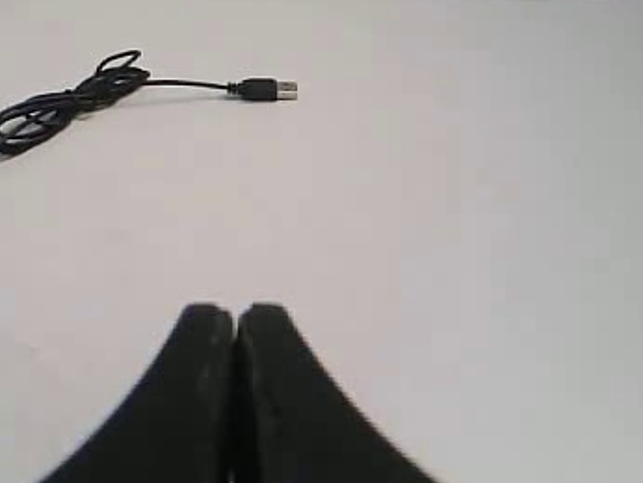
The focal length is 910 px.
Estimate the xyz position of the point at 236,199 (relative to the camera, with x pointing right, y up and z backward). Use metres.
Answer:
(-0.041, 0.020, -0.450)

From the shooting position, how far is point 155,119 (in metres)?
0.504

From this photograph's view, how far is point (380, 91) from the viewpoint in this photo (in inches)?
21.41

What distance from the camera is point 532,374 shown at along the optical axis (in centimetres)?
37.4

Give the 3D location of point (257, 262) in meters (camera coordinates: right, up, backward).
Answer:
(-0.029, -0.010, -0.413)

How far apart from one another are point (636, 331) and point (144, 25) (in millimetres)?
367

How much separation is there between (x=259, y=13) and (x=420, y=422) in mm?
362

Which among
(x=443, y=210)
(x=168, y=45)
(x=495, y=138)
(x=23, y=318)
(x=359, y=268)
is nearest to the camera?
(x=23, y=318)

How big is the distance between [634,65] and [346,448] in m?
0.552

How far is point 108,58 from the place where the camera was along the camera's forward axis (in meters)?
0.538

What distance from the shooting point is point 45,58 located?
55.7cm

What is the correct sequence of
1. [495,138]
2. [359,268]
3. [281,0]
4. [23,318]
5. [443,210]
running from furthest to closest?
[281,0], [495,138], [443,210], [359,268], [23,318]

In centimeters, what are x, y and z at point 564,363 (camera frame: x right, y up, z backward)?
(9.4, -4.7, -37.9)

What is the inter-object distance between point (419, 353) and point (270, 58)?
0.859ft

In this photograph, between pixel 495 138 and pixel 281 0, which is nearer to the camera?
pixel 495 138

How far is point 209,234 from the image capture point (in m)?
0.428

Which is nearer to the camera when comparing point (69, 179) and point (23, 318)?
point (23, 318)

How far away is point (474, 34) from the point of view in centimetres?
61.0

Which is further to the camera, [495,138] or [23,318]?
[495,138]

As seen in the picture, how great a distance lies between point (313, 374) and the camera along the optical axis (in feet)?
0.319

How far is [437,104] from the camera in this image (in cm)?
53.3

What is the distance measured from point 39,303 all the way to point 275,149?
160mm

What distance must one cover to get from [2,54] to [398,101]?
0.818 ft
